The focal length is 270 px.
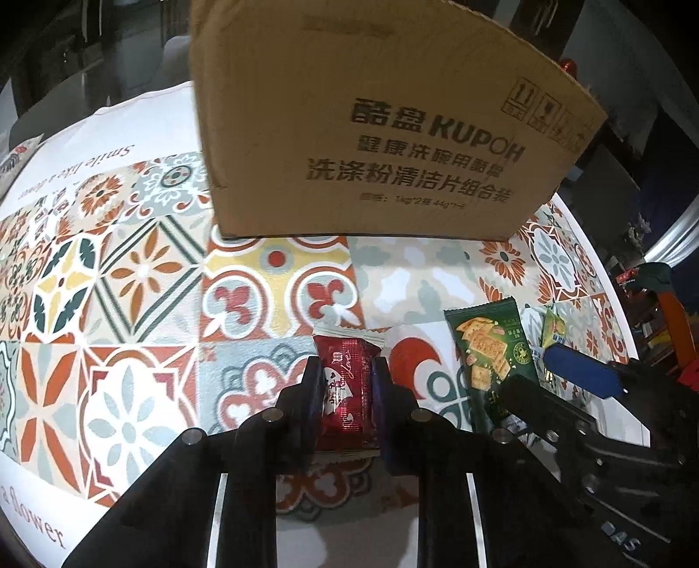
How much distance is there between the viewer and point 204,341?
12.7 cm

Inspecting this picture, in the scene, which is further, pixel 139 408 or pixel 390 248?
pixel 390 248

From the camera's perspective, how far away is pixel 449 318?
0.517 feet

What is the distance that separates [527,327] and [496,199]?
98 mm

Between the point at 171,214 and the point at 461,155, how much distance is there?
7.70 inches

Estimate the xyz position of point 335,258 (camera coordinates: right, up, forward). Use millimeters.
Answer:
(-6, 24, 166)

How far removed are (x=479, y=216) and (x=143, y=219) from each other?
0.822 feet

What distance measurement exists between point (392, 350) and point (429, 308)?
0.039 meters

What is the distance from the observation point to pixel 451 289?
0.563ft

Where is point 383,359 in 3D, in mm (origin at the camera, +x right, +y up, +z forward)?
(17, -28, 118)

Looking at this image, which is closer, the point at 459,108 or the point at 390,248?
the point at 459,108

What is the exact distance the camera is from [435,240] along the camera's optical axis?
0.191m

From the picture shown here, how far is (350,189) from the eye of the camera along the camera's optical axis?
0.136 metres

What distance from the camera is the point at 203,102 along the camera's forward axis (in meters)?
0.075

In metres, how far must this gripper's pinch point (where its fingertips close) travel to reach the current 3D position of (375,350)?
0.017

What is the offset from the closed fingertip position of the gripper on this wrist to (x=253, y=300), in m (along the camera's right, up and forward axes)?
(-0.051, 0.033, 0.012)

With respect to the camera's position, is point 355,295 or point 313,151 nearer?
point 313,151

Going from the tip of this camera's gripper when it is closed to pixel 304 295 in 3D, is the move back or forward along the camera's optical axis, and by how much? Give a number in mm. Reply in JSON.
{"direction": "forward", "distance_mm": 20}

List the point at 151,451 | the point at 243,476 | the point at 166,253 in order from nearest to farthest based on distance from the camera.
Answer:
the point at 243,476, the point at 151,451, the point at 166,253

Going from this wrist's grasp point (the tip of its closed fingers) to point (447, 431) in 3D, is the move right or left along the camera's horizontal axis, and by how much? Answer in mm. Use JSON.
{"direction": "right", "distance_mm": 31}

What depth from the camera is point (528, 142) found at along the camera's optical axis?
107 mm

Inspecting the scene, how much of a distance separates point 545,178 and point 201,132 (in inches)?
8.07

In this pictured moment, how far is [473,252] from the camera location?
195mm

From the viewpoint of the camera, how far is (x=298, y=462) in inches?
2.61

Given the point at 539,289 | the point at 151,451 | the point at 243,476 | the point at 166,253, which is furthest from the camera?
the point at 539,289

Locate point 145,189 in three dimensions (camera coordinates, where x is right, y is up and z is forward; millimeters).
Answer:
(-174, 93, 171)

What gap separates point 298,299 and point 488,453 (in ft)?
0.392
